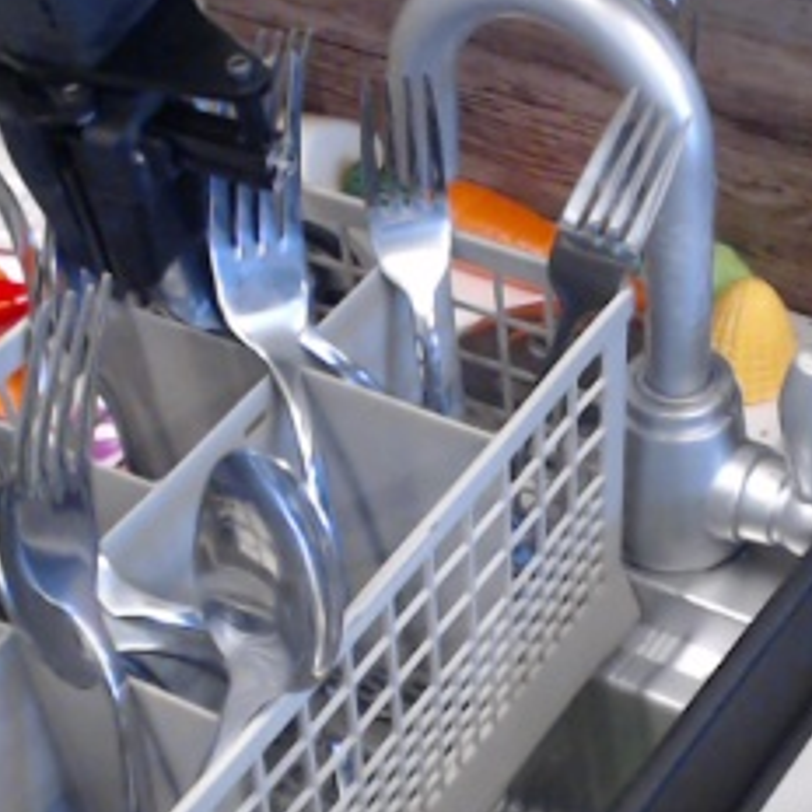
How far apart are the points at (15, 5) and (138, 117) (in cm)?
3.5
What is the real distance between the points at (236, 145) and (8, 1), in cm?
5.5
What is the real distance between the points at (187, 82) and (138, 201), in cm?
3.7
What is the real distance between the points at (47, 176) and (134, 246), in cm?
2.5
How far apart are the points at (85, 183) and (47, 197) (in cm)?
1.1
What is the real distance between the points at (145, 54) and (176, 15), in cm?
1.4
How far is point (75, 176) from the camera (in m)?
0.501
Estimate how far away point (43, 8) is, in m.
0.452
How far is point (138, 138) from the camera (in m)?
0.474
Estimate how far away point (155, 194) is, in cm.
48.6
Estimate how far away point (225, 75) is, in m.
0.459
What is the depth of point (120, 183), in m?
0.482
